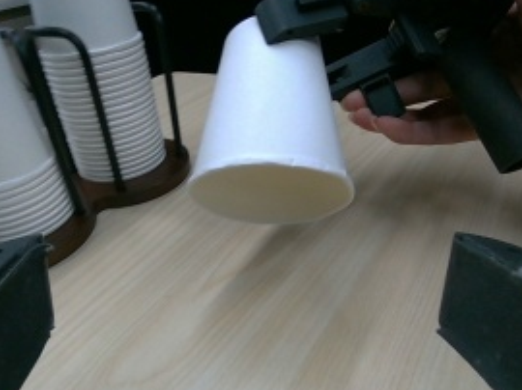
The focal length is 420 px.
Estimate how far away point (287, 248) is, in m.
0.26
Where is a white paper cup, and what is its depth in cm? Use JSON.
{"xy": [271, 176], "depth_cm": 17.8}
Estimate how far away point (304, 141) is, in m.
0.17
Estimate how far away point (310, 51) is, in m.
0.20
